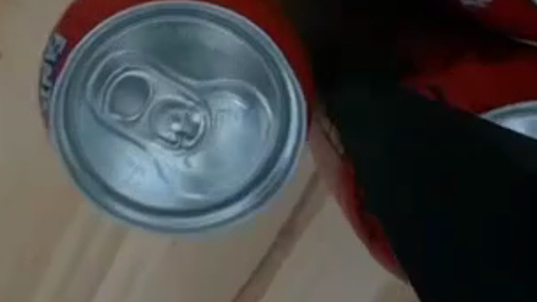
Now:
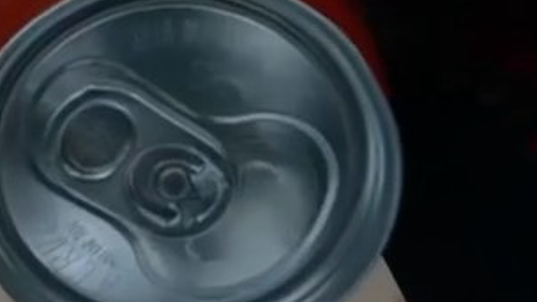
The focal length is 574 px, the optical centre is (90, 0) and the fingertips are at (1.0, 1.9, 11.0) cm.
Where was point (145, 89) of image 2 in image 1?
[157, 67]
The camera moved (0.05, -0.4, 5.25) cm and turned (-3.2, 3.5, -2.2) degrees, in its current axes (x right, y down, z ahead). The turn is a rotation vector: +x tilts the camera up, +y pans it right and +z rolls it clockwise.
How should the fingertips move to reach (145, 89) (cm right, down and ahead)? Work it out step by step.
Match in image 1: (157, 67)
Lens distortion: small
With the camera's turn undone = (157, 67) rotated by (3.2, -3.5, 2.2) degrees = (119, 36)
Shift in y = 36 - 89 = -53 px
Pixels from centre = 36 - 0 = 36 px
Depth = (focal length · move down - pixels from centre · move ahead) / shift = (574 · (-0.4) - 36 · 5.25) / (-53) = (-229.6 - 189) / (-53) = -418.6 / (-53) = 7.9 cm
Right of the camera = (x - centre x) · depth / focal length = (145 - 90) · 7.9 / 574 = 0.8 cm
Down from the camera = (y - centre y) · depth / focal length = (89 - 0) · 7.9 / 574 = 1.2 cm
From the fingertips = (right, down, depth) - fingertips = (0.8, 1.2, 7.9) - (1.0, 1.9, 11.0) = (-0.2, -0.7, -3.1) cm
Would closing now pinch that exact spot? maybe
